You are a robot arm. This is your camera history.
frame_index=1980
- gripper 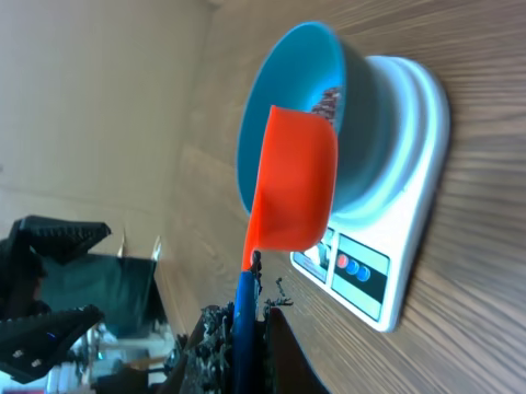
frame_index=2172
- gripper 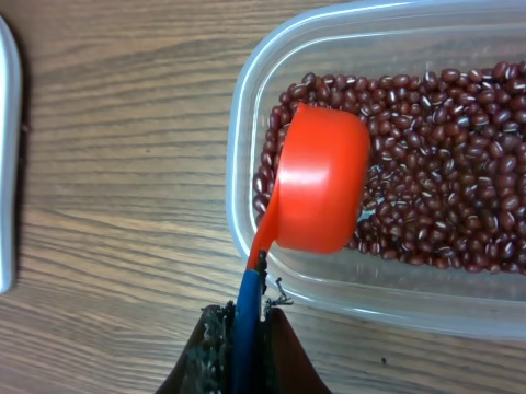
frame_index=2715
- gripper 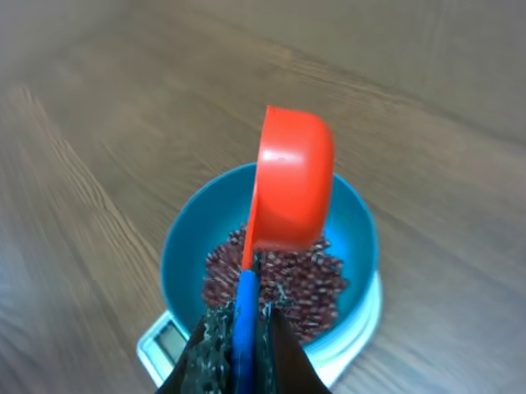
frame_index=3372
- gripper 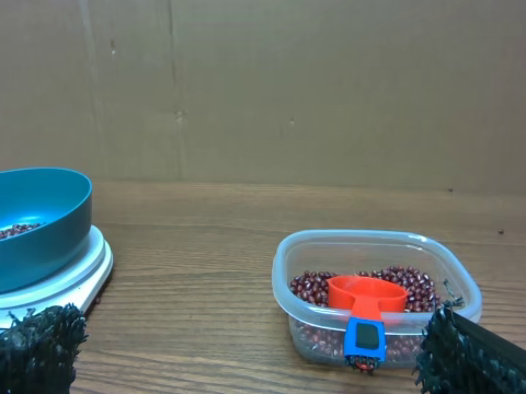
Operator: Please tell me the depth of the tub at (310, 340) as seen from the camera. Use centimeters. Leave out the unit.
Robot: 27.8
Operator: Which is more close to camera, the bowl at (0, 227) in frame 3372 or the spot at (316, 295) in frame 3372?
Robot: spot at (316, 295) in frame 3372
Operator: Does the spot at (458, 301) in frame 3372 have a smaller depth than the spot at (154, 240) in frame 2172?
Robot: Nope
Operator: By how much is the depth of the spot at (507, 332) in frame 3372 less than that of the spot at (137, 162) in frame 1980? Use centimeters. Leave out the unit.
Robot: 69.3
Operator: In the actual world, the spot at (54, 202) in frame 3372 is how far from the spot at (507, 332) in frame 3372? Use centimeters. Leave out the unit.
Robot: 49.8
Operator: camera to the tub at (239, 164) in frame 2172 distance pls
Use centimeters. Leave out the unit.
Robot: 14.0
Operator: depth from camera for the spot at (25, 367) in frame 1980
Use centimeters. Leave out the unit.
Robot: 27.9
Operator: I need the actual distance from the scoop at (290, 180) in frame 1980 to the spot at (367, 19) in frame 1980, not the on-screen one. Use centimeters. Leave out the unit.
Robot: 32.7
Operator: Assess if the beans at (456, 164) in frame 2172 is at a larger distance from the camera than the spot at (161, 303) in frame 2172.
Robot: Nope
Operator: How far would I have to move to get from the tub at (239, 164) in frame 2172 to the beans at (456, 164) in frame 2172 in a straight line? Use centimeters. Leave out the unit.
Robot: 10.1
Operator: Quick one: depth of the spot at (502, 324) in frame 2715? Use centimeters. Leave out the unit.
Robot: 29.5
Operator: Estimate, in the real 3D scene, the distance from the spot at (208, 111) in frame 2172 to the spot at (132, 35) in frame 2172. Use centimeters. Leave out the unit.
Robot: 7.9
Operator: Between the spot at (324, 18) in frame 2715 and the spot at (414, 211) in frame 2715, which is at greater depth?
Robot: spot at (324, 18) in frame 2715
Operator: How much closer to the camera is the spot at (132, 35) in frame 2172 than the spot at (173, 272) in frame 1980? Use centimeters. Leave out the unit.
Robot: 67.7
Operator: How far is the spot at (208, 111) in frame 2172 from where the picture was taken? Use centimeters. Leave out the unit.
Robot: 22.3
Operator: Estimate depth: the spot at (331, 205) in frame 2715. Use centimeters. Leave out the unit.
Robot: 32.0
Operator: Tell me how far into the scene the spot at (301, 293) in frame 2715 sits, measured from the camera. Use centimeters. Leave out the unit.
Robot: 29.5
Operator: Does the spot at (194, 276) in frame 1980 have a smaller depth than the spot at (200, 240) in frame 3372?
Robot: Nope
